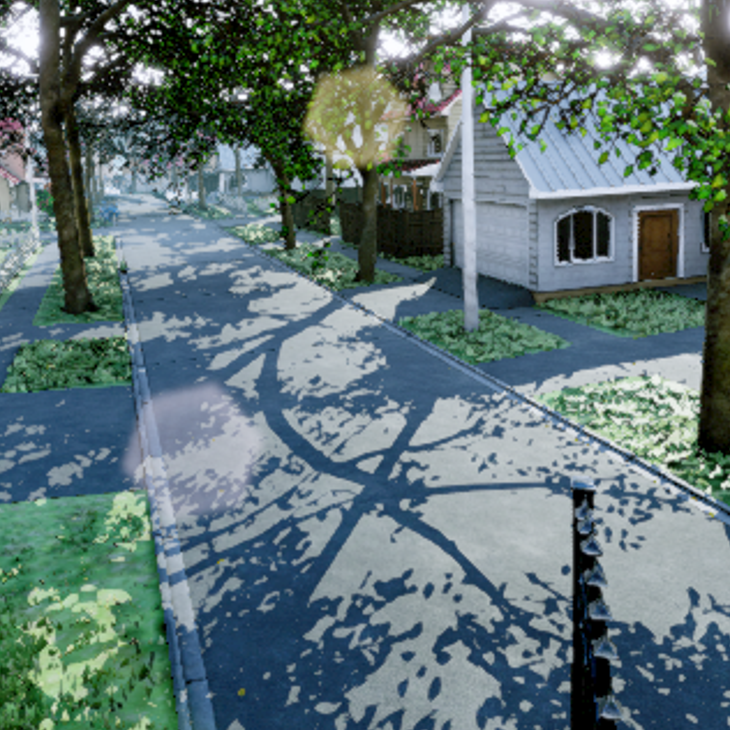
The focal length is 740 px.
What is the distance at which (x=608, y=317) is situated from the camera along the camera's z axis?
20.0 metres

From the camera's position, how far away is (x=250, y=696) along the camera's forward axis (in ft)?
23.2

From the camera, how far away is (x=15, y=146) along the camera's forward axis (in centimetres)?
5887

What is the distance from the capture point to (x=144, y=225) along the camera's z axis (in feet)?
179

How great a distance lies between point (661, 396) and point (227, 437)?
7897 millimetres

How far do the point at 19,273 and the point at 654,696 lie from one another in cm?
3103

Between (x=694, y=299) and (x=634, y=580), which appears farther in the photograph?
(x=694, y=299)

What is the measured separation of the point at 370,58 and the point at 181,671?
73.4 ft

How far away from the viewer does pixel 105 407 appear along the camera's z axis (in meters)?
14.4

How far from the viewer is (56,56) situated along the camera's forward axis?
66.3 feet

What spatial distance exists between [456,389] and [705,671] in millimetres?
8166

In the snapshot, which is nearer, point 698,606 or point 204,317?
point 698,606

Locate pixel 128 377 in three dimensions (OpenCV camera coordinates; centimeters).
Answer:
(-541, 22, 1645)

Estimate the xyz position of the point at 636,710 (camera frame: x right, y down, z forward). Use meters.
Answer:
(2.22, 2.82, 6.99)

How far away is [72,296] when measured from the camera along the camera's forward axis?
2292 cm

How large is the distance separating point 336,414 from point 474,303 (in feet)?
21.1

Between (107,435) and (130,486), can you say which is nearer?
(130,486)

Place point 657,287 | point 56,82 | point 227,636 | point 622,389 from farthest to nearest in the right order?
point 657,287 > point 56,82 > point 622,389 > point 227,636

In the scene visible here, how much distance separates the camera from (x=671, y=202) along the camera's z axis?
74.0 feet

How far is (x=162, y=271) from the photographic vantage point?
31.5 metres

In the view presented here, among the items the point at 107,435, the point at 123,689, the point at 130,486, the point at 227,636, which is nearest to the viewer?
the point at 123,689

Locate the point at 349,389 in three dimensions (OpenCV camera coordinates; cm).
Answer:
(-38, 39, 1531)

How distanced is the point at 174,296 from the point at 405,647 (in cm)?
2000
